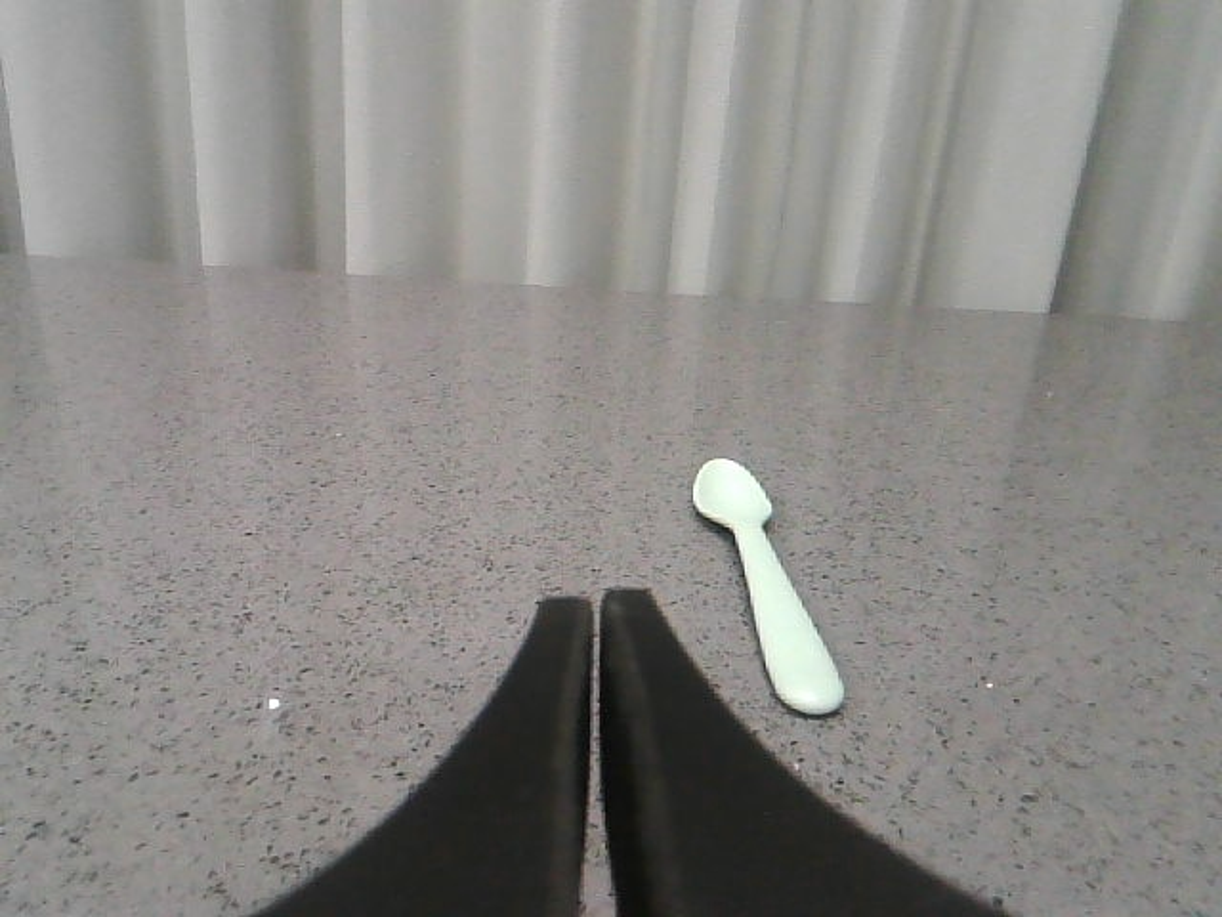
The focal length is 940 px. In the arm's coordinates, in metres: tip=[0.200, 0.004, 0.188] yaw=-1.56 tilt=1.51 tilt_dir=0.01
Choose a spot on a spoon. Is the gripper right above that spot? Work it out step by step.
Spoon: pixel (728, 495)
Going straight down, the gripper lands: below the picture
Offset right in the picture ≈ 0.072 m
Offset up in the picture ≈ 0.250 m
Picture right, in the arm's axes = (cos(yaw), sin(yaw)) = (cos(-1.56), sin(-1.56)) = (0.011, -1.000)
Picture up, in the arm's axes = (-sin(yaw), cos(yaw)) = (1.000, 0.011)
Move = offset right × picture right + offset up × picture up = 0.072 × (0.011, -1.000) + 0.250 × (1.000, 0.011) = (0.251, -0.069) m
New position = tip + move = (0.200, 0.004) + (0.251, -0.069) = (0.451, -0.065) m
Length of the move = √(0.251² + (-0.069)²) = 0.260 m
Lined up (within 0.02 m)? 0.260 ≥ 0.02, so no
